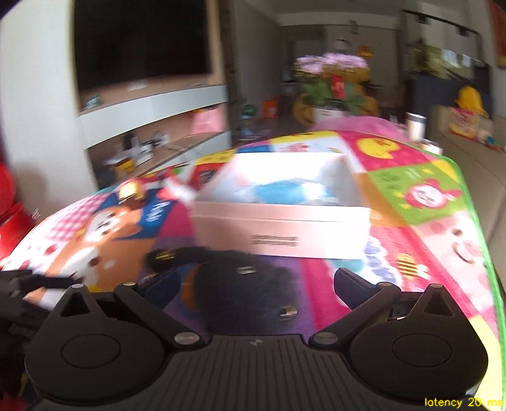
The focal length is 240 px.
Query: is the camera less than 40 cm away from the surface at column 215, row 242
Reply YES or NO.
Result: YES.
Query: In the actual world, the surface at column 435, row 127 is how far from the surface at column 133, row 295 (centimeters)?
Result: Roughly 225.1 cm.
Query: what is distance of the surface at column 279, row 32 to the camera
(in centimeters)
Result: Around 433.6 cm.
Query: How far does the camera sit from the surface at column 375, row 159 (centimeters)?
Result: Roughly 50.6 cm from the viewpoint.
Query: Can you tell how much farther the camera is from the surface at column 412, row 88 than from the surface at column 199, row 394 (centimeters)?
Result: 158.4 cm farther.
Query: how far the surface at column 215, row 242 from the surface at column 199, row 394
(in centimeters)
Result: Estimated: 24.1 cm.
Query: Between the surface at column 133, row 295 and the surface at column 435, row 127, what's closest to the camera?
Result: The surface at column 133, row 295 sits closer.
